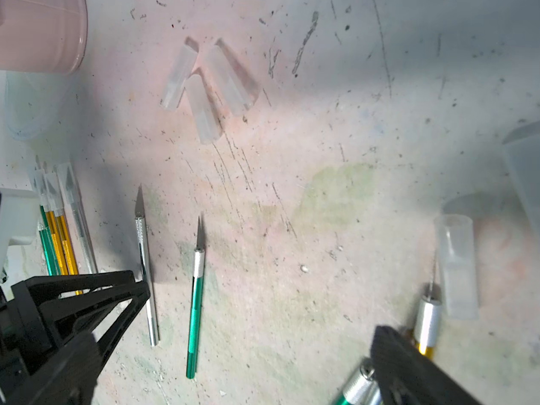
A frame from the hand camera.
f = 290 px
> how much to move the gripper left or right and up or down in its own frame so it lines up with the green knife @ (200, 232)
left 2.1 centimeters, then down 4.0 centimeters
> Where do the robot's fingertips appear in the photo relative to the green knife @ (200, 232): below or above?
below
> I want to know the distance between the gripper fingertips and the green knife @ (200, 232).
roughly 11.8 centimeters
